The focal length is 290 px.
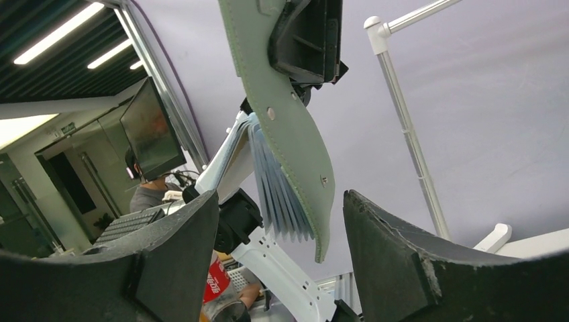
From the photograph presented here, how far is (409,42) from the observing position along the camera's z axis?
0.630 m

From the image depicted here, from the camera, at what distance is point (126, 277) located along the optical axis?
6.2 cm

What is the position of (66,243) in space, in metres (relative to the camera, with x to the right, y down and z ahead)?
(-3.817, 1.444, 5.069)

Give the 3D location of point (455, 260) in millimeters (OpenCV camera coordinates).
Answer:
(36, 21, 60)

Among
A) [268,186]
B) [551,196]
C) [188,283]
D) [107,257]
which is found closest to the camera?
[107,257]

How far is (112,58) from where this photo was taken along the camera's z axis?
3.709 m

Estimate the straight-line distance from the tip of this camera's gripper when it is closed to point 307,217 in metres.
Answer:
0.019

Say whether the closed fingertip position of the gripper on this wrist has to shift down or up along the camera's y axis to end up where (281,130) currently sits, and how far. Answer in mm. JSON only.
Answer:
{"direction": "up", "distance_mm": 34}

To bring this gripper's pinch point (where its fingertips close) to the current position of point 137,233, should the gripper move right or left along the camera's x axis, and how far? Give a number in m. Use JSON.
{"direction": "left", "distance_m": 0.044}

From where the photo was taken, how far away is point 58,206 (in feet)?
16.555

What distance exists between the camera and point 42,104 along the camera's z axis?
12.693ft

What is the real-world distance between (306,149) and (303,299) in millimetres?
377

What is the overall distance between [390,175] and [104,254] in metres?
0.719

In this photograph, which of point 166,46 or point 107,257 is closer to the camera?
point 107,257

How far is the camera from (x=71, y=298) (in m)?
0.051

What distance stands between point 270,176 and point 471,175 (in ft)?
2.264

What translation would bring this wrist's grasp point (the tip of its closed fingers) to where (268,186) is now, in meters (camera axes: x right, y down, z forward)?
(-0.006, -0.003, 0.007)

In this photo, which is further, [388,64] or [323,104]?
[323,104]

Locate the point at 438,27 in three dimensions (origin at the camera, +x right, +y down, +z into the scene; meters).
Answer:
(0.330, -0.285, 0.611)

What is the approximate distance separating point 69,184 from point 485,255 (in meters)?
6.336

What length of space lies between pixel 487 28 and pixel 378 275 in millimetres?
706

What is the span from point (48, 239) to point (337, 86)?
6.003 meters

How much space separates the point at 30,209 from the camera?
477.4cm

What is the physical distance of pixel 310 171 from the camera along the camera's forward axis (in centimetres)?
16.9

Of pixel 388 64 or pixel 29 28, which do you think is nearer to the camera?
pixel 388 64

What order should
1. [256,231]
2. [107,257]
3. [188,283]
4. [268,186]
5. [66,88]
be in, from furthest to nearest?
1. [66,88]
2. [256,231]
3. [268,186]
4. [188,283]
5. [107,257]

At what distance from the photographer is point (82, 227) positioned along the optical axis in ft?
17.052
